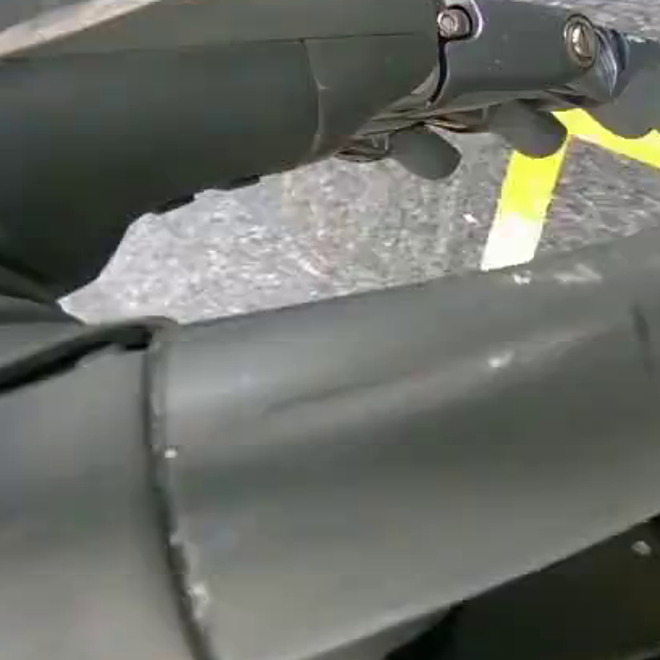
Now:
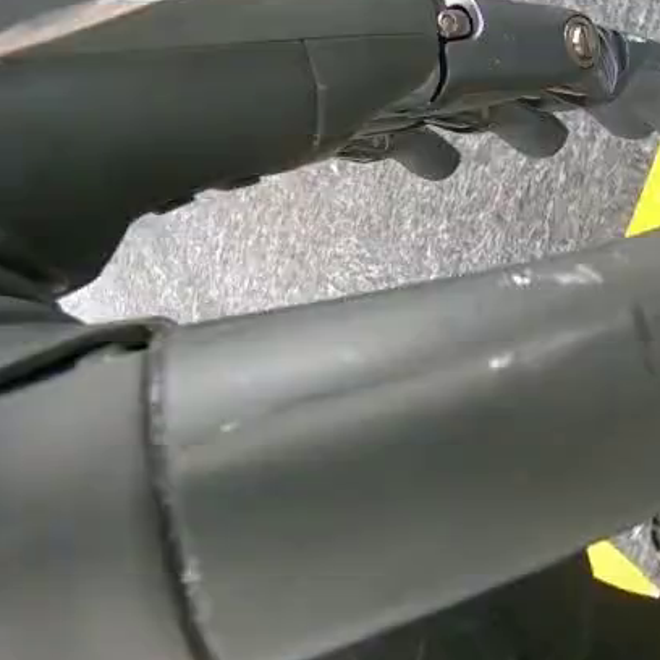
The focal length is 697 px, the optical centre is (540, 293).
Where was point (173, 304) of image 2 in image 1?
hidden
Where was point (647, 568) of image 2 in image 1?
hidden
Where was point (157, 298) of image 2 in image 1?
hidden
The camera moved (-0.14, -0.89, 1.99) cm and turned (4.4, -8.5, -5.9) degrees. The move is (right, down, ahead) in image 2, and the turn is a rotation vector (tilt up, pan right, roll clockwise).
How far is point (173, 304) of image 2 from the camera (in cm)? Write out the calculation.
In image 1: hidden, so can't triangulate
Estimated depth ≈ 131.8 cm
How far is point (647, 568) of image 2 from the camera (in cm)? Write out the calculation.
In image 1: hidden, so can't triangulate
Estimated depth ≈ 66.7 cm
